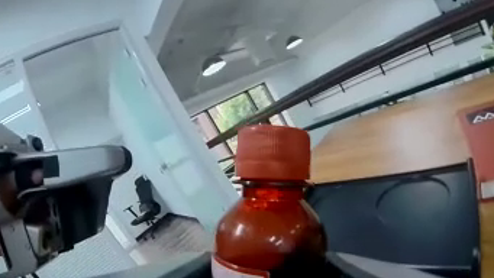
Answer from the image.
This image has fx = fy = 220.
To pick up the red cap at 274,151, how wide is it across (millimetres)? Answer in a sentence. The span of the red cap at 274,151 from edge to edge is 30 millimetres.
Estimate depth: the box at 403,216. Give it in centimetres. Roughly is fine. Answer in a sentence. The camera sees the box at 403,216 at a depth of 21 centimetres.
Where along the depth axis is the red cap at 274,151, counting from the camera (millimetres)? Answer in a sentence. The red cap at 274,151 appears at a camera distance of 84 millimetres.
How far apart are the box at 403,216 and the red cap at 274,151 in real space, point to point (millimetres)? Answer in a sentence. The box at 403,216 and the red cap at 274,151 are 198 millimetres apart.
